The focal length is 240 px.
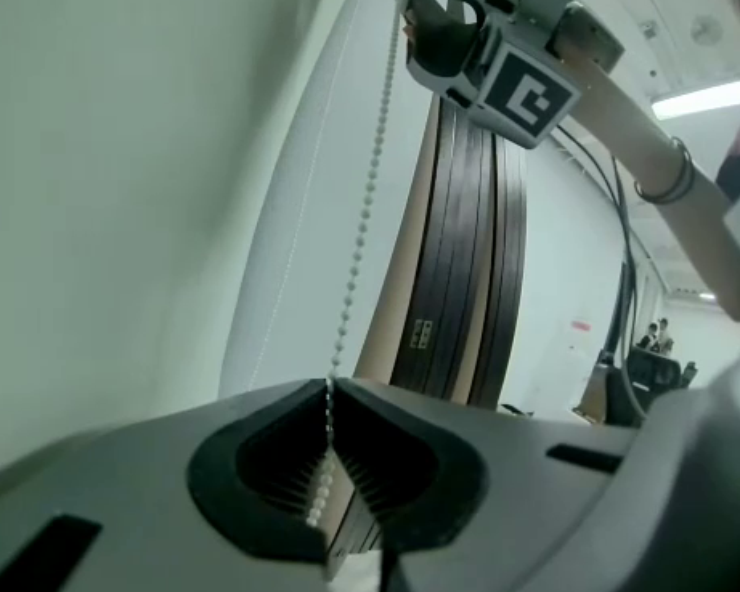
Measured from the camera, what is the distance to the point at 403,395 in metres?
0.092

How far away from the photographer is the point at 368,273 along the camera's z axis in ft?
1.087

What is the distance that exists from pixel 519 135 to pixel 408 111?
22.2cm

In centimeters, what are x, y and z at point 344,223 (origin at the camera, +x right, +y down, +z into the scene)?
(-3.2, -9.5, 30.7)

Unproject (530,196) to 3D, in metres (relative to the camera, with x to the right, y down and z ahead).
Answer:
(1.466, -0.826, 1.916)

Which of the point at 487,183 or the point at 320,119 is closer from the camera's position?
the point at 320,119

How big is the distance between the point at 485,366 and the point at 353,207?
0.632 metres

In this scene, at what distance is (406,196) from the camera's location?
32.6 centimetres

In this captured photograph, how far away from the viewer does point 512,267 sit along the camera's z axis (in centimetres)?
67.2

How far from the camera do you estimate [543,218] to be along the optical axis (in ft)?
6.646

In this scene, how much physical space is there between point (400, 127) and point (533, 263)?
227.3cm

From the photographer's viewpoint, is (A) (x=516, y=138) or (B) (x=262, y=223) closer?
(A) (x=516, y=138)

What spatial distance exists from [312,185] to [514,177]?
637 mm

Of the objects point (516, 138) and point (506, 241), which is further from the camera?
point (506, 241)

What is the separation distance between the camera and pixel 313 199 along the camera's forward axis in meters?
0.286

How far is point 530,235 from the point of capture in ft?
6.504

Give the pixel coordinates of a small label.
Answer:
(422,332)

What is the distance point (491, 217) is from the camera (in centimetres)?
61.8
